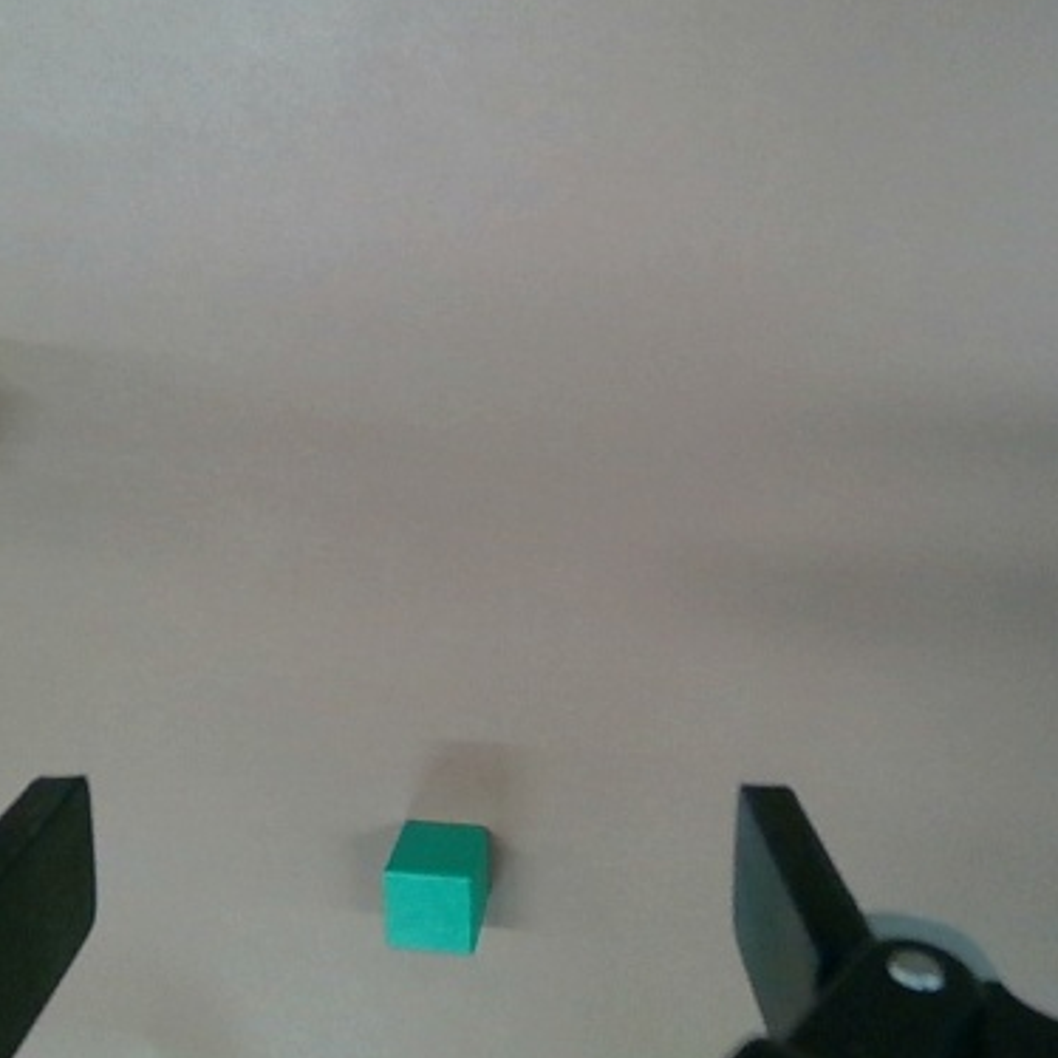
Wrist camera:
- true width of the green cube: 0.06 m
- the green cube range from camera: 0.59 m
